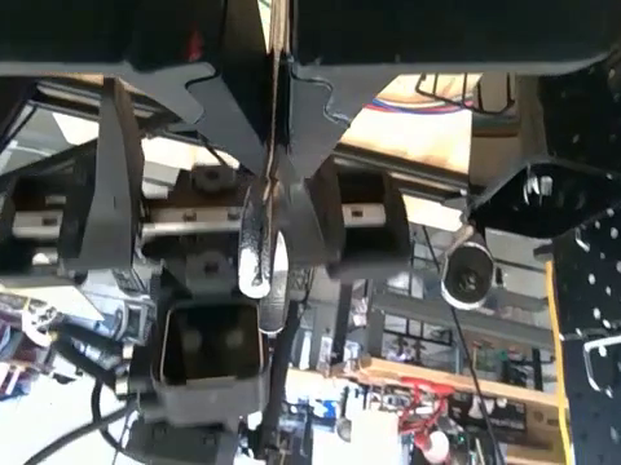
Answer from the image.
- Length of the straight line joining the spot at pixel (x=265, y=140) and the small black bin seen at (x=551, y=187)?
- 318 millimetres
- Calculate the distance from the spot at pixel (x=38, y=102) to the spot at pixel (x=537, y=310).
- 2725 millimetres
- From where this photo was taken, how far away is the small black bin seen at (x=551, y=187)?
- 330 millimetres
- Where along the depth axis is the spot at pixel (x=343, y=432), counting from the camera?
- 2071 millimetres
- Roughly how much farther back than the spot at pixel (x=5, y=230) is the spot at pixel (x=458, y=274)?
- 114 millimetres
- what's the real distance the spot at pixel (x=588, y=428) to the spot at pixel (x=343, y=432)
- 1997 millimetres
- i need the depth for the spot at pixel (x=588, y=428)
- 269 millimetres
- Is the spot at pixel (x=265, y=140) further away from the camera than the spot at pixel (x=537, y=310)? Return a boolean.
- false
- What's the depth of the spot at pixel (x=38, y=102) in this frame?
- 641 millimetres
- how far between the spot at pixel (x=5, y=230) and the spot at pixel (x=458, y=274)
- 266 millimetres
